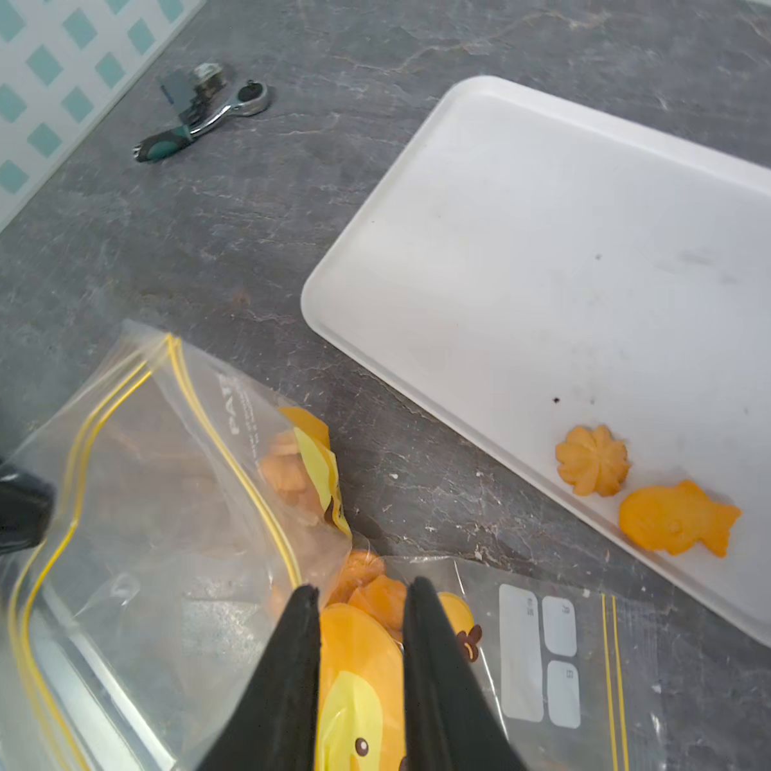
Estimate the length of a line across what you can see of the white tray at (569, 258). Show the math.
Physical size ≈ 27.5 cm
Opposite edges: (561, 503), (716, 152)
Size in pixels = √((716 − 561)² + (503 − 152)²) = 384 px
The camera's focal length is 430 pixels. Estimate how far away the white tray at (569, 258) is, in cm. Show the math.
Distance = focal length × physical size ÷ size in pixels = 430 × 27.5 ÷ 384 = 30.8 cm
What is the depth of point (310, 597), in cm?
9.1
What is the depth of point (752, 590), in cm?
24.6
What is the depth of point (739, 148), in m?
0.334
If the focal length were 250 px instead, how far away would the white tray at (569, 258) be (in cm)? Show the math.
Distance = focal length × physical size ÷ size in pixels = 250 × 27.5 ÷ 384 = 17.9 cm
